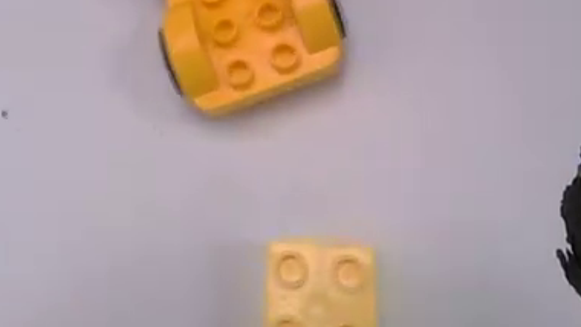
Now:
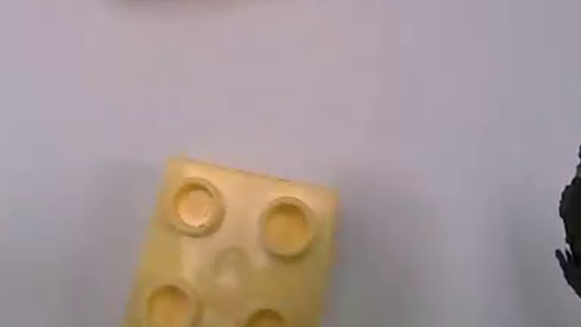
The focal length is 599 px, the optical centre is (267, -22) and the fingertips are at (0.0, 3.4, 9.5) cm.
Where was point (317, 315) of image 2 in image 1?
[375, 325]
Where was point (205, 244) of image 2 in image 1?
[301, 292]
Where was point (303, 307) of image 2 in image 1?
[365, 321]
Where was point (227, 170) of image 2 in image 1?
[304, 243]
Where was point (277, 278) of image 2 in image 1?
[347, 305]
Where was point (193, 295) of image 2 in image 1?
[299, 323]
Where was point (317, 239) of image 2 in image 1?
[367, 277]
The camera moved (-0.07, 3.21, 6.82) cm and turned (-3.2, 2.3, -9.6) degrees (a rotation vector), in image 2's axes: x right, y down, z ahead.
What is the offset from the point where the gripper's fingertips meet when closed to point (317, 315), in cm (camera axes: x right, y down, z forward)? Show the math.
Match in image 1: (375, 325)
Lens distortion: small
With the camera's turn undone = (375, 325) rotated by (3.2, -2.3, 9.6) degrees = (293, 291)
Shift in x = 293 − 317 = -24 px
Pixels from centre = 293 − 267 = 26 px
Depth = (focal length × move right − pixels from centre × move ahead) / shift = (599 × (-0.07) − 26 × 6.82) / (-24) = (-41.93 − 177.32) / (-24) = -219.25 / (-24) = 9.1 cm
Right of the camera = (x − centre x) × depth / focal length = (317 − 267) × 9.1 / 599 = 0.8 cm
Down from the camera = (y − centre y) × depth / focal length = (315 − (-22)) × 9.1 / 599 = 5.1 cm
Offset = (right, down, depth) − fingertips = (0.8, 5.1, 9.1) − (0.0, 3.4, 9.5) = (0.8, 1.7, -0.4) cm
Would closing now pinch that exact spot? maybe
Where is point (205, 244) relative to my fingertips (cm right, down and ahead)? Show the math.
Match in image 1: (301, 292)
Lens distortion: small
With the camera's turn undone = (301, 292) rotated by (3.2, -2.3, 9.6) degrees = (228, 250)
Shift in x = 228 − 205 = 23 px
Pixels from centre = 228 − 267 = -39 px
Depth = (focal length × move right − pixels from centre × move ahead) / shift = (599 × (-0.07) − (-39) × 6.82) / 23 = (-41.93 − (-265.98)) / 23 = 224.05 / 23 = 9.7 cm
Right of the camera = (x − centre x) × depth / focal length = (205 − 267) × 9.7 / 599 = -1.0 cm
Down from the camera = (y − centre y) × depth / focal length = (244 − (-22)) × 9.7 / 599 = 4.3 cm
Offset = (right, down, depth) − fingertips = (-1.0, 4.3, 9.7) − (0.0, 3.4, 9.5) = (-1.0, 0.9, 0.2) cm
Would closing now pinch that exact spot? yes
